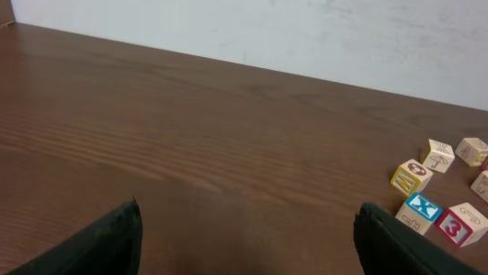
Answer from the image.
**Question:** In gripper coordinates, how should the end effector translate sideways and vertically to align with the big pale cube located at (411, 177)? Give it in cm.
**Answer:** Right 18.9 centimetres, down 14.9 centimetres

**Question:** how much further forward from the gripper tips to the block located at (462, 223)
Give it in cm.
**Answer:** 14.6 centimetres

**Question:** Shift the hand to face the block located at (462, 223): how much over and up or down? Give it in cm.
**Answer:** Right 21.3 centimetres, down 15.7 centimetres

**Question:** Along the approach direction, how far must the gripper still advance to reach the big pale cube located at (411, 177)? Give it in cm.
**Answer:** 20.8 centimetres

